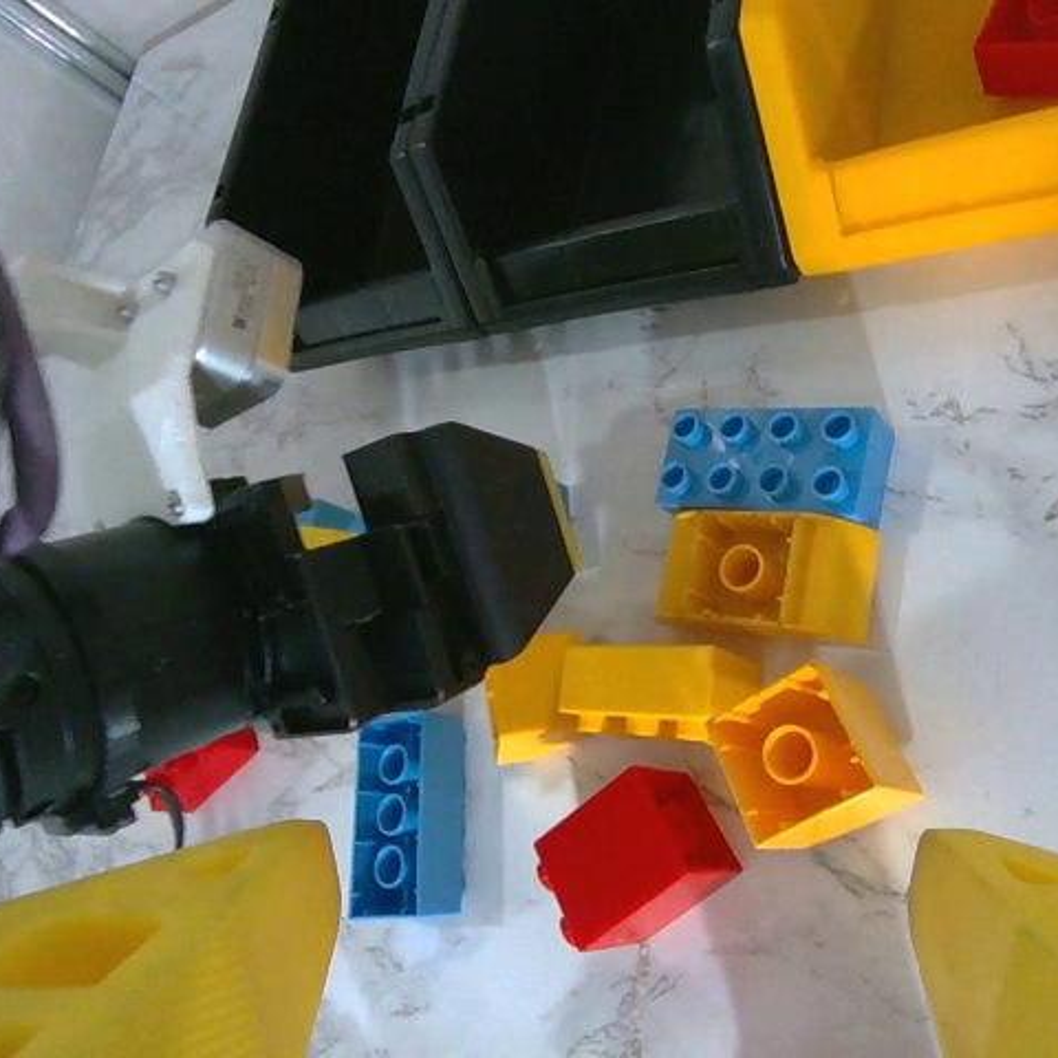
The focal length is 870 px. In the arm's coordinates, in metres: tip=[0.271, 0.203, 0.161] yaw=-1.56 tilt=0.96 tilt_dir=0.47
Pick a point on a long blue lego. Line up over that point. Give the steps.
Long blue lego: at (404, 814)
Going straight down, the gripper lands at: (957, 885)
Offset right in the picture ≈ -0.163 m
Offset up in the picture ≈ 0.023 m
Picture right, in the arm's axes = (cos(yaw), sin(yaw)) = (cos(-1.56), sin(-1.56)) = (0.011, -1.000)
Picture up, in the arm's axes = (-sin(yaw), cos(yaw)) = (1.000, 0.011)
Move = offset right × picture right + offset up × picture up = -0.163 × (0.011, -1.000) + 0.023 × (1.000, 0.011) = (0.021, 0.163) m
Target = tip + move = (0.271, 0.203) + (0.021, 0.163) = (0.292, 0.366) m
Distance to move = √(0.021² + 0.163²) = 0.164 m
Already lined up (within 0.02 m)? 0.164 ≥ 0.02, so no
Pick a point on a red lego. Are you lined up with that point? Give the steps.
Red lego: at (638, 856)
Going straight down, the gripper lands at: (957, 885)
Offset right in the picture ≈ -0.070 m
Offset up in the picture ≈ 0.008 m
Picture right, in the arm's axes = (cos(yaw), sin(yaw)) = (cos(-1.56), sin(-1.56)) = (0.011, -1.000)
Picture up, in the arm's axes = (-sin(yaw), cos(yaw)) = (1.000, 0.011)
Move = offset right × picture right + offset up × picture up = -0.070 × (0.011, -1.000) + 0.008 × (1.000, 0.011) = (0.007, 0.070) m
Target = tip + move = (0.271, 0.203) + (0.007, 0.070) = (0.278, 0.273) m
Distance to move = √(0.007² + 0.070²) = 0.070 m
Lined up (within 0.02 m)? 0.070 ≥ 0.02, so no
